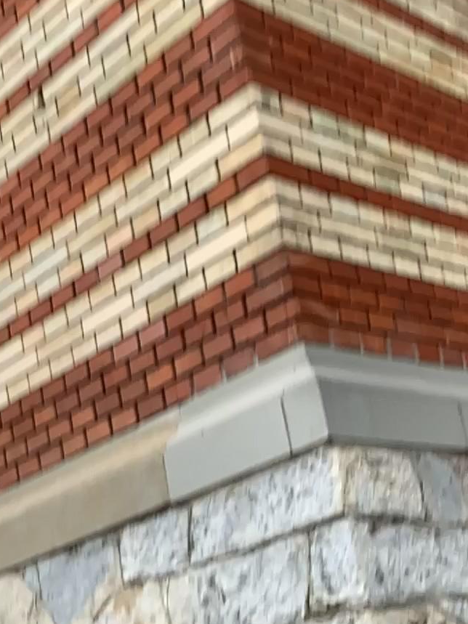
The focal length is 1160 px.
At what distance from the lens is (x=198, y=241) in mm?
3435

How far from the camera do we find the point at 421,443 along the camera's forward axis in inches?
124

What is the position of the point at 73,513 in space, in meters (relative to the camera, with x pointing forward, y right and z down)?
(3.54, -0.50, 0.62)

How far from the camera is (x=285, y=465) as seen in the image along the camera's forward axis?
2974mm

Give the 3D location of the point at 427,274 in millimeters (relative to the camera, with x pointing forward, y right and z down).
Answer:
(3682, 607, -117)

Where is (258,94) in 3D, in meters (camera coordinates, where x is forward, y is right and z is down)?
(3.45, 0.07, -0.62)

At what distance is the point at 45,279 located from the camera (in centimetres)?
395

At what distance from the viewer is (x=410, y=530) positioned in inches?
115

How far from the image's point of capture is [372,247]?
3533mm

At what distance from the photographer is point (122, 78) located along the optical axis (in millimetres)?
3751

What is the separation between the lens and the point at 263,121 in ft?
11.2

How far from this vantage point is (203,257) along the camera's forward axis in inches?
134

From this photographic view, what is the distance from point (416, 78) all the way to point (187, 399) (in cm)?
149
